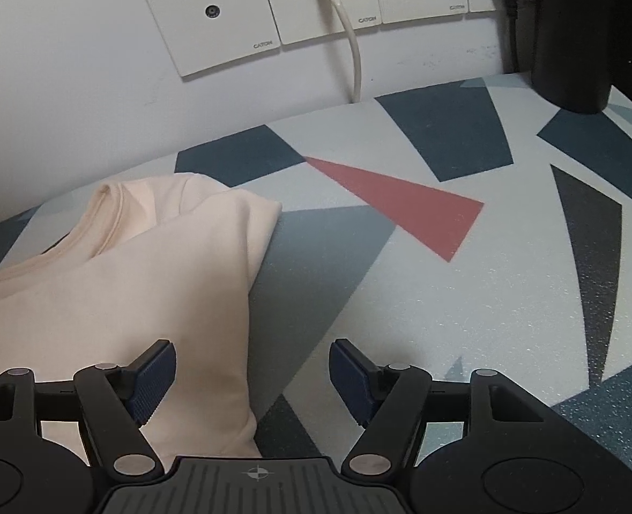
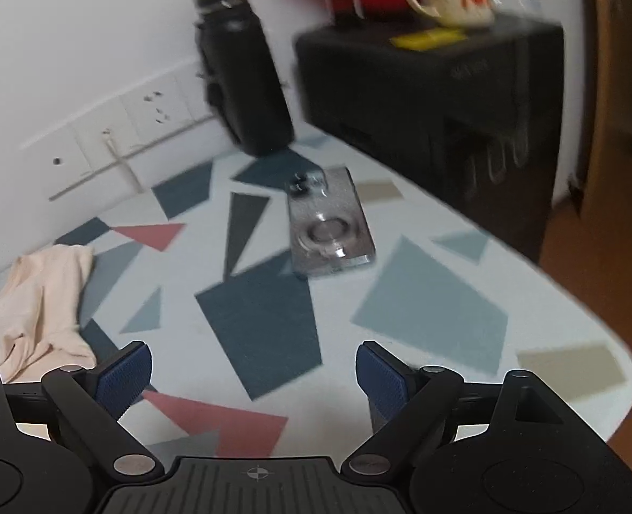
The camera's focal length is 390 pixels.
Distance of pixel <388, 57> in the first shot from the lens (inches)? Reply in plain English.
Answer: Looking through the camera, pixel <388, 57> in the first shot is about 12.8 in away.
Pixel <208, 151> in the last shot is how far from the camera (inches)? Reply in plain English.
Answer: The z-distance from the camera to pixel <208, 151> in the last shot is 24.3 in.
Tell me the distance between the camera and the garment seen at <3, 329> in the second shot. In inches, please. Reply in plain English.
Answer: The photo places the garment seen at <3, 329> in the second shot at a depth of 13.5 in.
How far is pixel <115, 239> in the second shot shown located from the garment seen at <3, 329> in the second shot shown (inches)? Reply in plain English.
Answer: Measured in 3D, the distance from pixel <115, 239> in the second shot shown to the garment seen at <3, 329> in the second shot shown is 8.2 in.
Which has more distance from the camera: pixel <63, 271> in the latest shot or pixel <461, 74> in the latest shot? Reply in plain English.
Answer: Out of pixel <461, 74> in the latest shot and pixel <63, 271> in the latest shot, the one further from the camera is pixel <63, 271> in the latest shot.
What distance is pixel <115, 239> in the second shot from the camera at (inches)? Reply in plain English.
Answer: The z-distance from the camera to pixel <115, 239> in the second shot is 20.0 in.
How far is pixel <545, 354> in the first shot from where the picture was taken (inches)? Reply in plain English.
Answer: The distance between the lens and pixel <545, 354> in the first shot is 7.3 in.
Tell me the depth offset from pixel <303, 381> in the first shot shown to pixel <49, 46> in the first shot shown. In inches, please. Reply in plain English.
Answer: The distance from the camera to pixel <49, 46> in the first shot shown exceeds that to pixel <303, 381> in the first shot shown by 1.7 in.
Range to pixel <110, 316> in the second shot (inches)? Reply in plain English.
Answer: The photo places pixel <110, 316> in the second shot at a depth of 15.4 in.
